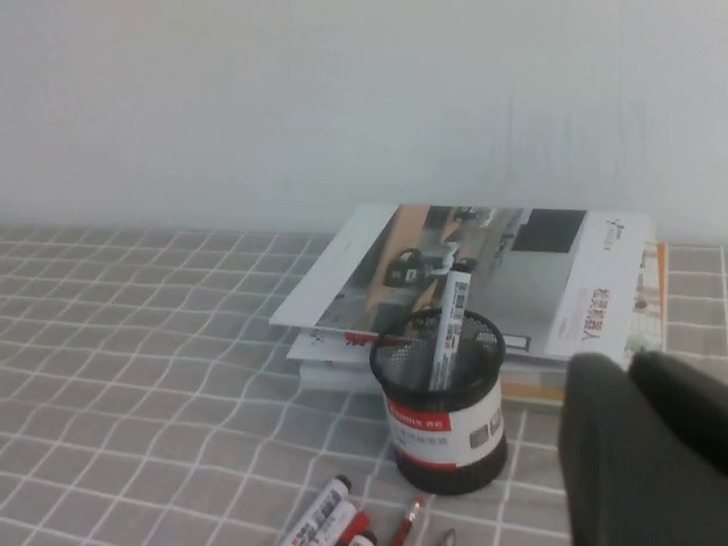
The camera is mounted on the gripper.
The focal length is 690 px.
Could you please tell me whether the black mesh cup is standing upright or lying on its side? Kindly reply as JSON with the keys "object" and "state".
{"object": "black mesh cup", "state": "upright"}
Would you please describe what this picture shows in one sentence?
A black mesh cup with a white marker in it stands on a grey surface with a pale grid pattern, with a stack of books or magazines behind it, several pens and markers in front, and a pale wall in the background.
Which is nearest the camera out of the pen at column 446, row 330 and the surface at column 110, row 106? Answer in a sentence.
Checking the pen at column 446, row 330 against the surface at column 110, row 106, the one with less depth is the pen at column 446, row 330.
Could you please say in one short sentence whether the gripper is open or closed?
I can't tell, as only a dark, blurry part is visible at the right edge.
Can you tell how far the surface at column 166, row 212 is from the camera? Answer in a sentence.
The depth at the surface at column 166, row 212 is 906 mm.
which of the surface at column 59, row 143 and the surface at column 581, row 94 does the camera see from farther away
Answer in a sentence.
Of the surface at column 59, row 143 and the surface at column 581, row 94, the one sitting further away is the surface at column 59, row 143.
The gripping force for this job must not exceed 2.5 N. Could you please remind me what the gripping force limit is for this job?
No more than 2.5 N.
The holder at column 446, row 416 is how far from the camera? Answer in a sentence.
The distance between the lens and the holder at column 446, row 416 is 447 mm.
